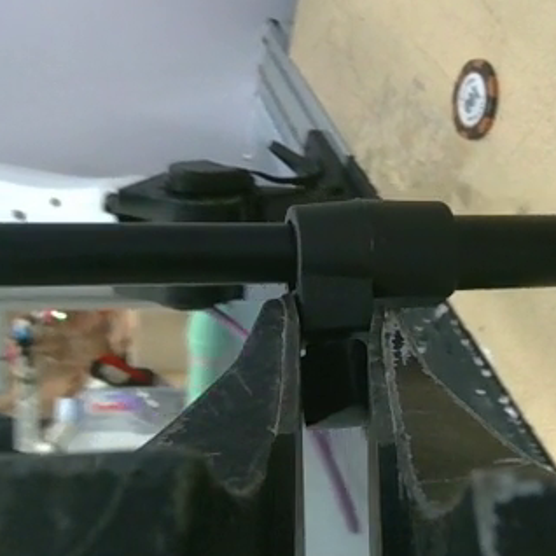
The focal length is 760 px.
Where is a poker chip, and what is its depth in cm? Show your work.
Location: (474, 90)
Opposite edges: (474, 60), (474, 139)
Span in pixels = 139 − 60 = 79 px
Physical span ≈ 3.9 cm
Distance = focal length × physical span / span in pixels = 760 × 3.9 / 79 = 37.5 cm
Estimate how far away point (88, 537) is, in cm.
3.2
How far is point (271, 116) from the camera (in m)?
0.71
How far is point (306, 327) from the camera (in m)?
0.13
